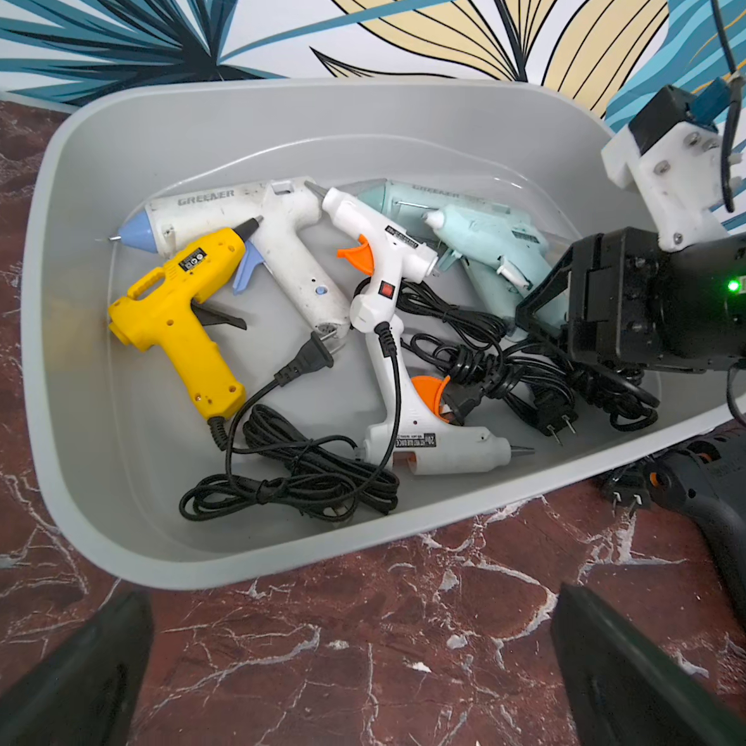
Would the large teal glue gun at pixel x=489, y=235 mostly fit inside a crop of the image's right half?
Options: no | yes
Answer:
yes
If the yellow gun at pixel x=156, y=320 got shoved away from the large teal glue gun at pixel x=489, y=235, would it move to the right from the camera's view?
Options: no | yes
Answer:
no
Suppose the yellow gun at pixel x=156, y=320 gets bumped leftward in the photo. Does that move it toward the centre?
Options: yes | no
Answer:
no
